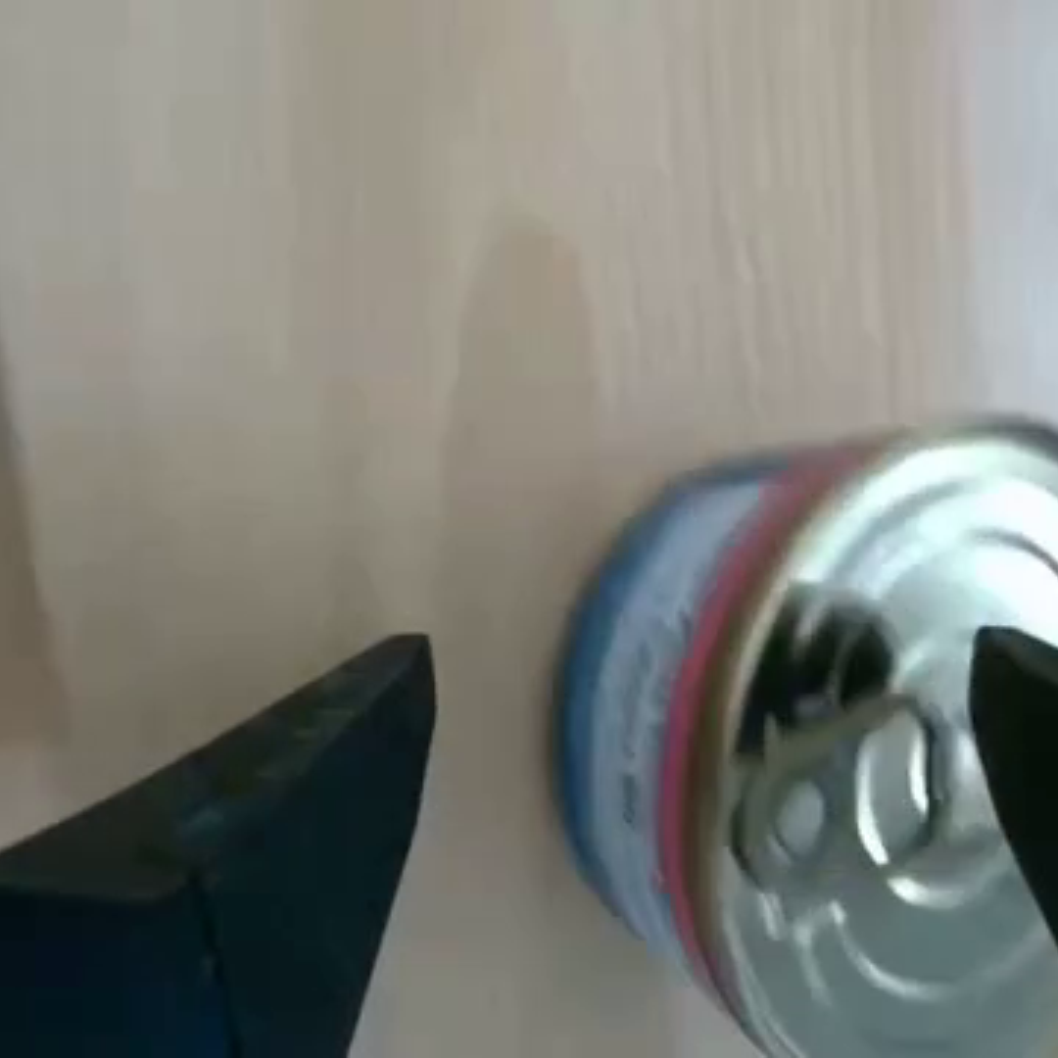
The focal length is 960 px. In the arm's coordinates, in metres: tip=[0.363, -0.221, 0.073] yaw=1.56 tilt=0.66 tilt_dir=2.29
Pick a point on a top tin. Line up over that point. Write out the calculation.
Top tin: pixel (865, 812)
Where the gripper would land: (640, 686)
Gap right in the image ≈ 0.023 m
Gap up in the image ≈ -0.015 m
Image right, in the arm's axes = (cos(yaw), sin(yaw)) = (cos(1.56), sin(1.56)) = (0.011, 1.000)
Image up, in the arm's axes = (-sin(yaw), cos(yaw)) = (-1.000, 0.011)
Move = gap right · image right + gap up · image up = 0.023 · (0.011, 1.000) + (-0.015) · (-1.000, 0.011) = (0.015, 0.023) m
Goal = tip + move = (0.363, -0.221) + (0.015, 0.023) = (0.378, -0.198) m
Length of the move = √(0.015² + 0.023²) = 0.027 m
Lined up before the move (within 0.02 m)? 0.027 ≥ 0.02, so no
